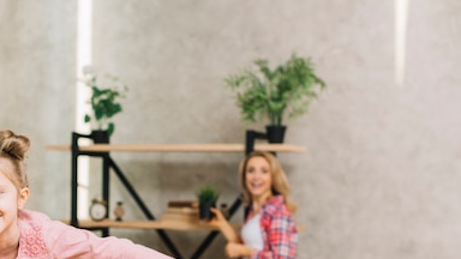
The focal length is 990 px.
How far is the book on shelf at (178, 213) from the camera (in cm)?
542.2
